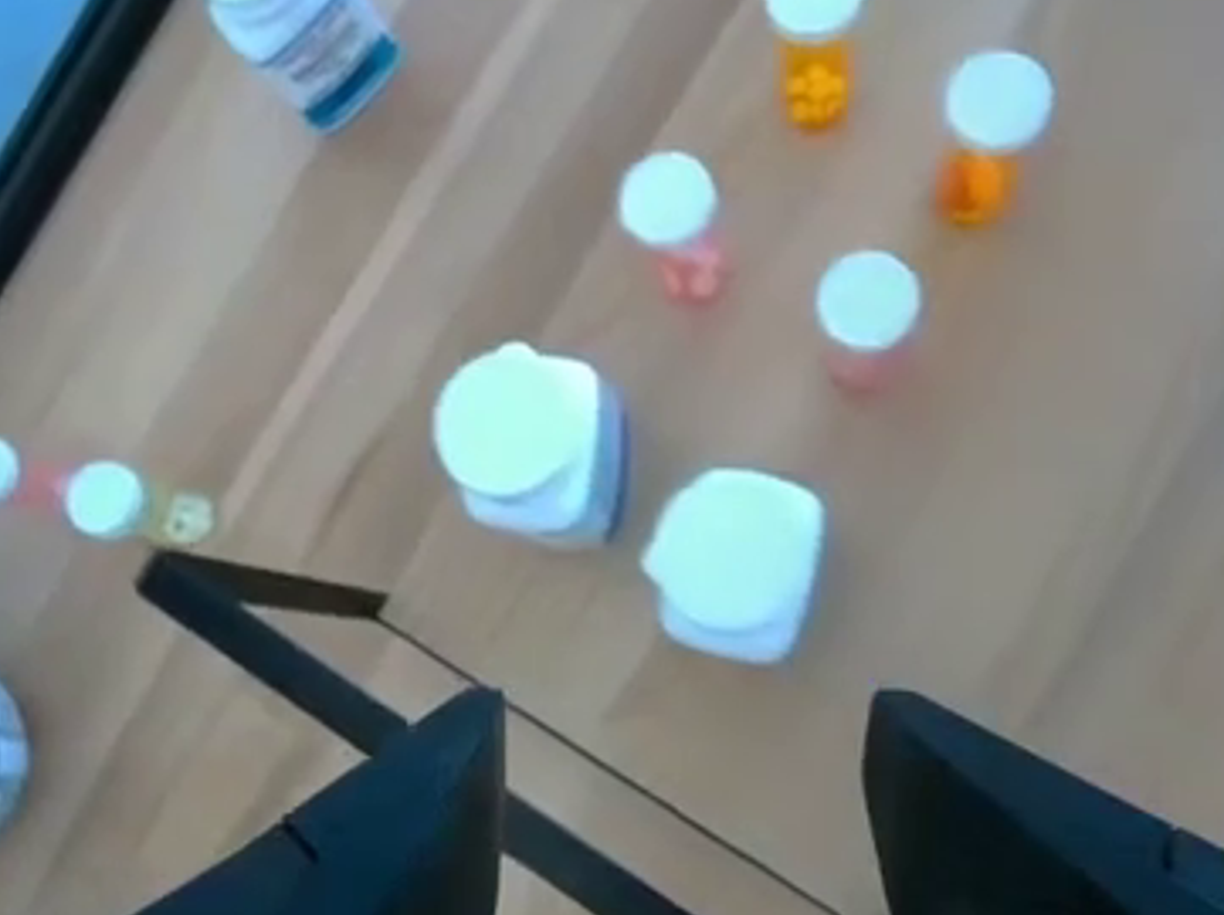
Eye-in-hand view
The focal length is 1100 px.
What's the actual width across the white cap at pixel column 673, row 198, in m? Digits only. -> 0.028
